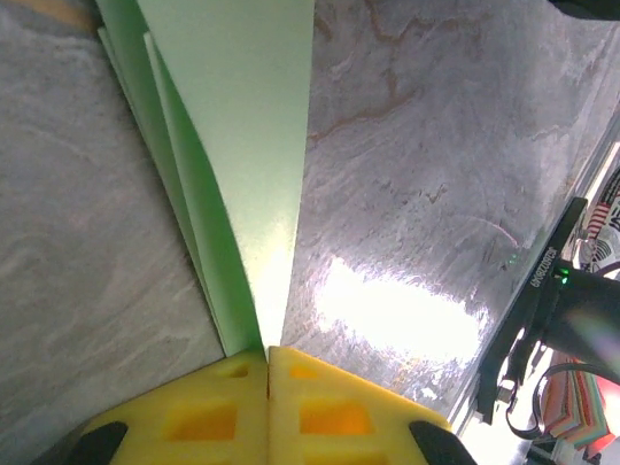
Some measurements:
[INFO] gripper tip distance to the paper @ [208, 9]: 2.8 inches
